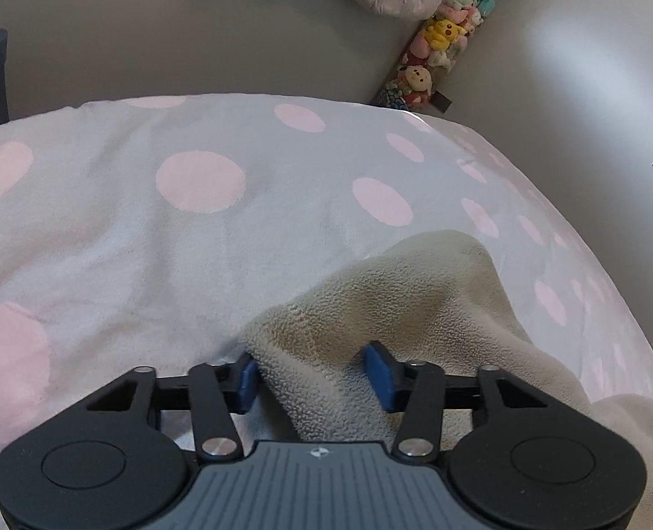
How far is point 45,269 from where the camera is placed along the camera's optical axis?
0.445ft

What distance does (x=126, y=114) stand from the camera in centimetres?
24.3

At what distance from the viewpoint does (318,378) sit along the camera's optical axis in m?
0.133

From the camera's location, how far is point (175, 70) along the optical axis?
925mm

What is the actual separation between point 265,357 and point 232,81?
4.260 ft

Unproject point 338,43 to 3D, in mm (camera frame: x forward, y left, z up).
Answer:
(1282, -61, 1011)

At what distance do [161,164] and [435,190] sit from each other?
1.044 ft

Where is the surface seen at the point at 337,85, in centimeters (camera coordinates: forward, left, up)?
(151.9, -5.7, 91.2)

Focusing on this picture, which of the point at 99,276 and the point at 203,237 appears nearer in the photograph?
the point at 99,276

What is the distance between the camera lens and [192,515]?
0.040m

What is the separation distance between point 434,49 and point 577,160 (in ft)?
3.118

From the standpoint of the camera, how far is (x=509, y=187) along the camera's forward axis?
2.060 feet

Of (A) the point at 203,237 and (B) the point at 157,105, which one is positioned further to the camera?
(B) the point at 157,105

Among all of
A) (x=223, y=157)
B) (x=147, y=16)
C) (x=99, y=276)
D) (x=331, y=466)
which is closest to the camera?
(x=331, y=466)

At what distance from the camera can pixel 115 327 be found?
140 millimetres

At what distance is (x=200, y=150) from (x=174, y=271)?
0.127 meters

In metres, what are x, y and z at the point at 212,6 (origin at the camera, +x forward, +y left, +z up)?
(0.798, 0.366, 0.847)

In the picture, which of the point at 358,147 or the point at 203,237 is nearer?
the point at 203,237

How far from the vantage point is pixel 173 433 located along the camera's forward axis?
0.116m

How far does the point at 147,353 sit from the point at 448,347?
153mm

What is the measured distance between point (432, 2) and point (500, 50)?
53.3cm

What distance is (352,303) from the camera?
0.149 m

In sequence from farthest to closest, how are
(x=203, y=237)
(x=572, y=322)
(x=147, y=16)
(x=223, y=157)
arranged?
(x=147, y=16), (x=572, y=322), (x=223, y=157), (x=203, y=237)
